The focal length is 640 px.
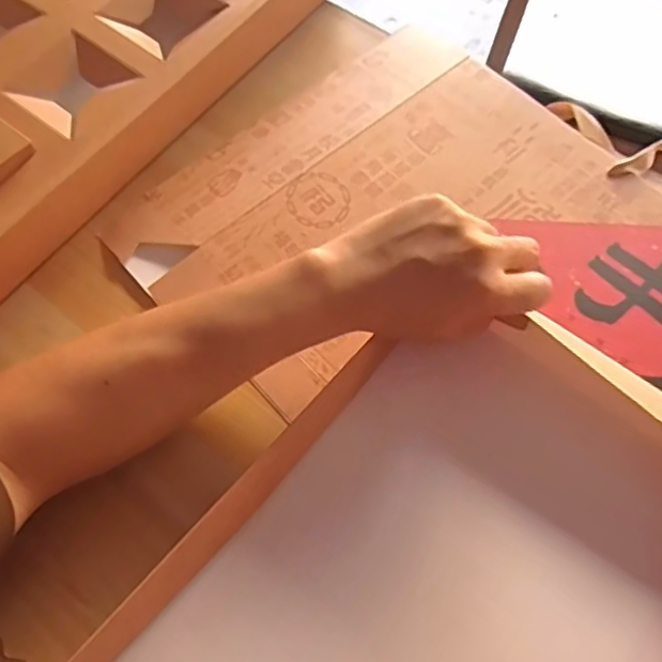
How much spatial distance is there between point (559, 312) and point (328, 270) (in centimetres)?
19.7

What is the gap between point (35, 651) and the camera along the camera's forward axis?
0.366m

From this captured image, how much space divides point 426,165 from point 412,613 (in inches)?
13.43

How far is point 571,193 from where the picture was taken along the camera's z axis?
543mm

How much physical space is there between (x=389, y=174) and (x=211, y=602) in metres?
0.351

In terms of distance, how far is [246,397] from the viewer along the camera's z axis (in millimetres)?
435

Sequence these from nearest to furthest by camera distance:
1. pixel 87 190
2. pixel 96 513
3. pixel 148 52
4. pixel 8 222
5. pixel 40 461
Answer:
pixel 40 461, pixel 96 513, pixel 8 222, pixel 87 190, pixel 148 52

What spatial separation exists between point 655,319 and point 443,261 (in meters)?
0.198

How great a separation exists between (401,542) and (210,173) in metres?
0.321

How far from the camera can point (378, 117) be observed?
1.840 ft

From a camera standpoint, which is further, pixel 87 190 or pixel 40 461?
pixel 87 190

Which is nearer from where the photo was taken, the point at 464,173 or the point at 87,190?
the point at 87,190

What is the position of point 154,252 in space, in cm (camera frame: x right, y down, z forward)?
(-13.8, -6.1, 48.9)

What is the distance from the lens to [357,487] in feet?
1.448

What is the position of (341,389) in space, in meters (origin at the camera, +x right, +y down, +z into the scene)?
(0.006, 0.039, 0.431)

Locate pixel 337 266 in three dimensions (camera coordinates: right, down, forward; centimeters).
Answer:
(0.3, -3.9, 39.4)

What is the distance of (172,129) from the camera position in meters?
0.541

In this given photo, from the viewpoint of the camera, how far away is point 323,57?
63.8 centimetres

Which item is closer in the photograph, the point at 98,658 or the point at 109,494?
the point at 98,658

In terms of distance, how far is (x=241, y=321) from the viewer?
380 mm

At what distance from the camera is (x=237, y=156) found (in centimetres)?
53.7

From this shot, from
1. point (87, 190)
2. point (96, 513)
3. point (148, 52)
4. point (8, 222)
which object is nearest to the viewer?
point (96, 513)

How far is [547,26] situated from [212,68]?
0.845m
